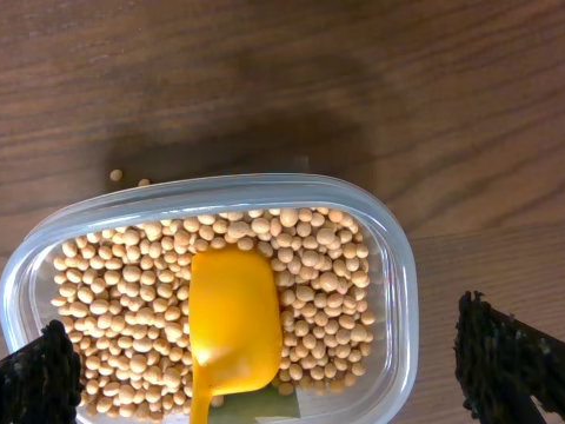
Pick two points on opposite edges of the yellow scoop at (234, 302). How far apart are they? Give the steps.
True size ≈ 6.0 cm
Endpoints: (234, 249), (236, 391)
Size in pixels = √((236 − 234)² + (391 − 249)²) = 142 px
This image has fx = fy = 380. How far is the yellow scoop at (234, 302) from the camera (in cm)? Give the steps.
Depth = focal length × true size ÷ size in pixels = 380 × 6.0 ÷ 142 = 16.1 cm
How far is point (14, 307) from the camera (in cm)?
14.8
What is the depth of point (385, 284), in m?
0.158
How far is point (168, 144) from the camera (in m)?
0.203
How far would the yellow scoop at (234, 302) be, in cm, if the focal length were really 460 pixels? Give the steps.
Depth = focal length × true size ÷ size in pixels = 460 × 6.0 ÷ 142 = 19.4 cm
